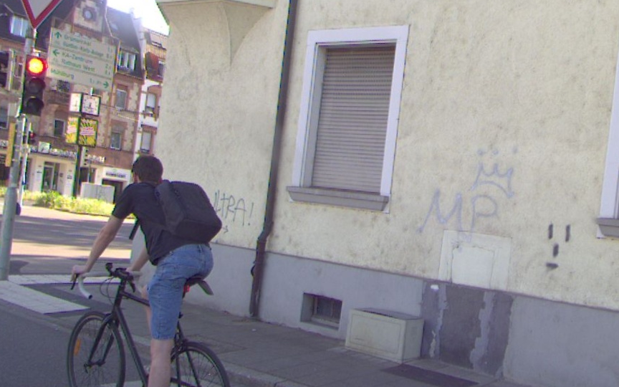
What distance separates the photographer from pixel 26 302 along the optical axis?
31.3 feet

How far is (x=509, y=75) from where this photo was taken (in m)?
7.24

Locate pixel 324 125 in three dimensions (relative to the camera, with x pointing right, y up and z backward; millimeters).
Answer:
(219, 824, -9050)

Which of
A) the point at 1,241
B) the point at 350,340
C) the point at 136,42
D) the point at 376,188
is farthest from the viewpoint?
the point at 136,42

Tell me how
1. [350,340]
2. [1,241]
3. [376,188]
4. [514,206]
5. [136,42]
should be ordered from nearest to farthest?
[514,206], [350,340], [376,188], [1,241], [136,42]

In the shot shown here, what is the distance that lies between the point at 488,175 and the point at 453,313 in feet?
4.80

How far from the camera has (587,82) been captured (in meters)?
6.69

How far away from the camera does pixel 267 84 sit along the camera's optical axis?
958 cm

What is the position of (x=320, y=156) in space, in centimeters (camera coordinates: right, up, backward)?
(17, 45, -908)

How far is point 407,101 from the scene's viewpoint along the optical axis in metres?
8.09

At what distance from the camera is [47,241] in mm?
18986

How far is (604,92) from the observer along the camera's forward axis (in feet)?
21.6

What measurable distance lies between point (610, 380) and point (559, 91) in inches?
110

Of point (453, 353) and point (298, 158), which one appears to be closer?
point (453, 353)

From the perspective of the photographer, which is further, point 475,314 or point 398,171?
point 398,171

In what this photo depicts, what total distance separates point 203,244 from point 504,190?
12.3 feet

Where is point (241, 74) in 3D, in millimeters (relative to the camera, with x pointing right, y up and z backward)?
(-857, 1533, -9860)

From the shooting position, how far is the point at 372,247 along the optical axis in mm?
8195

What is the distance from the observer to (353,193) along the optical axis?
8.53 m

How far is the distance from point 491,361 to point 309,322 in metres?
2.60

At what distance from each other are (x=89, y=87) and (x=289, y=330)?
210 inches

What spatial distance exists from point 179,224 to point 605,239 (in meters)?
4.14
